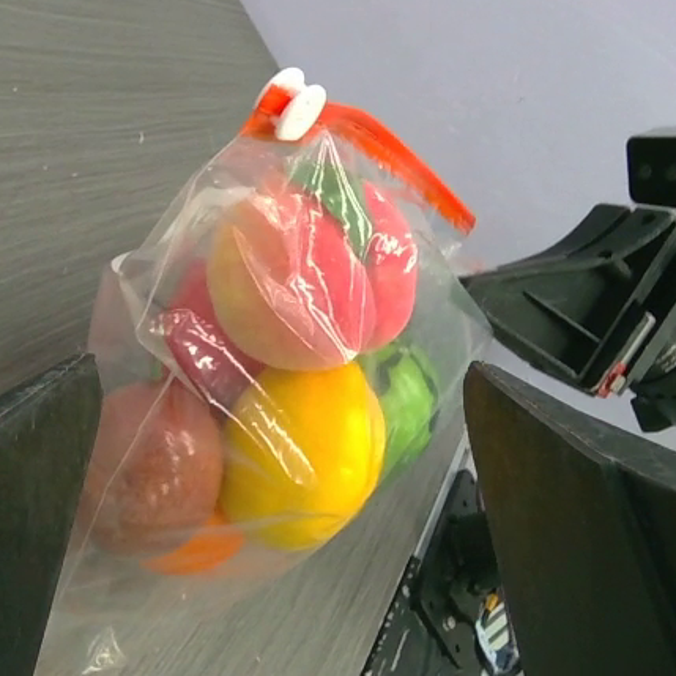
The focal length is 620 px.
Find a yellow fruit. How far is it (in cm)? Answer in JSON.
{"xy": [306, 430], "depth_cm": 22.4}
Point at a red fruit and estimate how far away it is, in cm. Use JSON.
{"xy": [155, 475], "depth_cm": 21.8}
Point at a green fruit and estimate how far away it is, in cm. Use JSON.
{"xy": [326, 180], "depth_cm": 21.5}
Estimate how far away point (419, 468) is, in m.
0.579
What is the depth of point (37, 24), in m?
0.438
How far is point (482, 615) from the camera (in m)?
0.519
